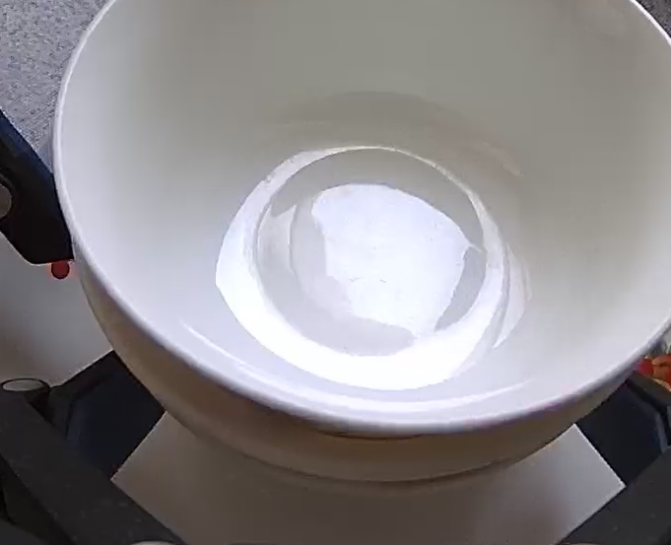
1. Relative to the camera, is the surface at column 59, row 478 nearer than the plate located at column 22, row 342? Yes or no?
Yes
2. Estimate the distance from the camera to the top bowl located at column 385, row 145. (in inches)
Roughly 5.8 in
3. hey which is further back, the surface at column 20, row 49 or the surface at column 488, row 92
The surface at column 20, row 49
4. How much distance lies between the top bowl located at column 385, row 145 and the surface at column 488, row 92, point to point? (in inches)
Roughly 0.9 in
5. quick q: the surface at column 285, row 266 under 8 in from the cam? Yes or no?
Yes
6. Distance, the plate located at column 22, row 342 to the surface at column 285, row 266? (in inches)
Roughly 4.3 in
